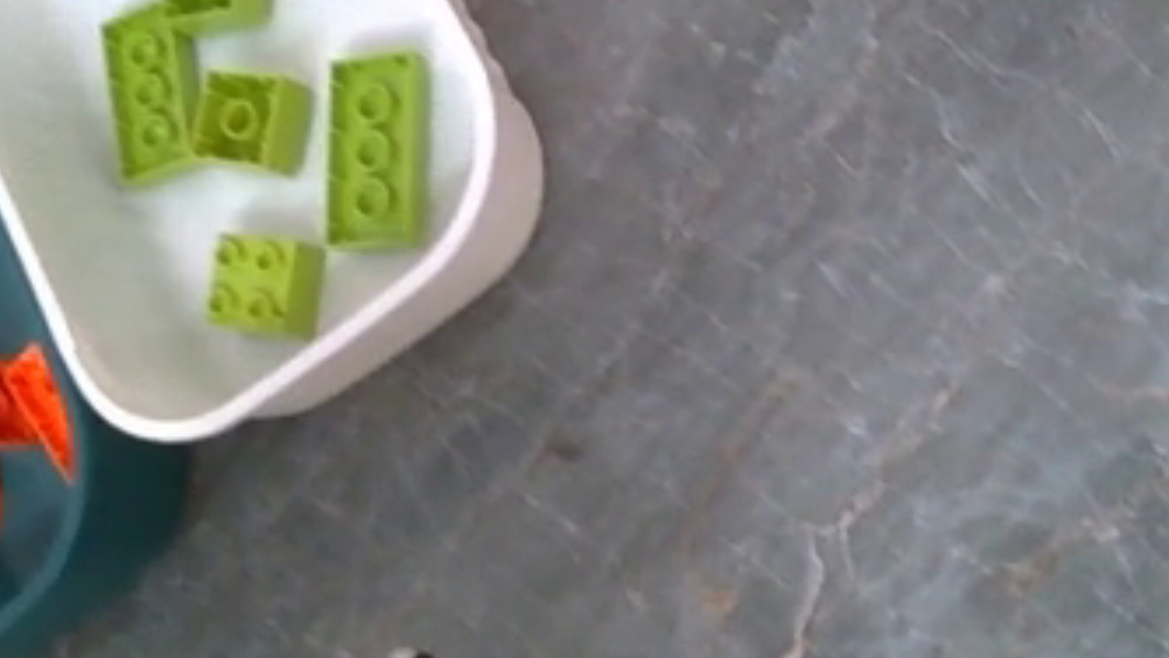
Input: One person says the studded green brick at <379, 96> is left of the yellow-green lego at <145, 54> in the camera view; another says right. Which word did the correct person use: left or right?
A: right
B: left
Output: A
Input: To swap the studded green brick at <379, 96> and the yellow-green lego at <145, 54>, which way should someone at the camera slide the studded green brick at <379, 96>, right or left?
A: right
B: left
Output: B
